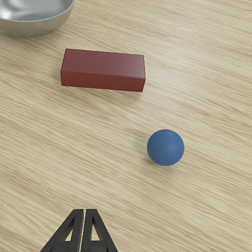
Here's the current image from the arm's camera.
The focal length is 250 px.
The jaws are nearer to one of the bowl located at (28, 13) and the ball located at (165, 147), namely the ball.
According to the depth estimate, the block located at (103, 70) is 333 mm from the camera.
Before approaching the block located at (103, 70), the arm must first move 5 mm to the right and 51 mm up.
